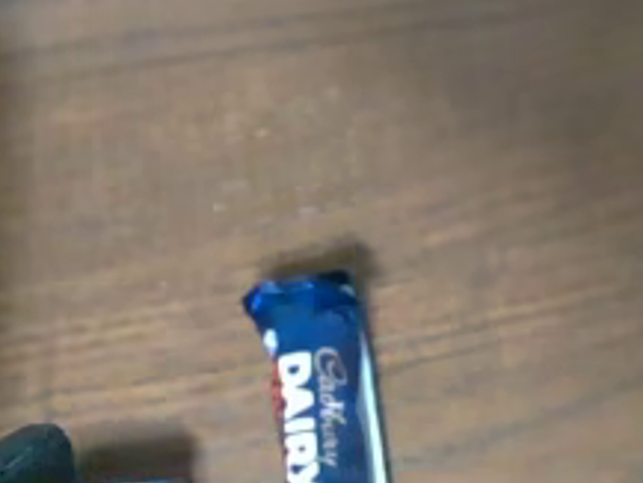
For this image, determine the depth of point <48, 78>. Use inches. About 14.2 in from the camera.
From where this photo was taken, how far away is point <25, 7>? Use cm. Approximately 37.0 cm.
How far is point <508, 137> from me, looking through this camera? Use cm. It's 32.3 cm away.
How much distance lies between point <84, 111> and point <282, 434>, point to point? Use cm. Best guess: 13.9 cm.
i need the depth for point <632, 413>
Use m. Depth: 0.295 m.
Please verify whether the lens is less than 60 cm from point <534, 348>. yes
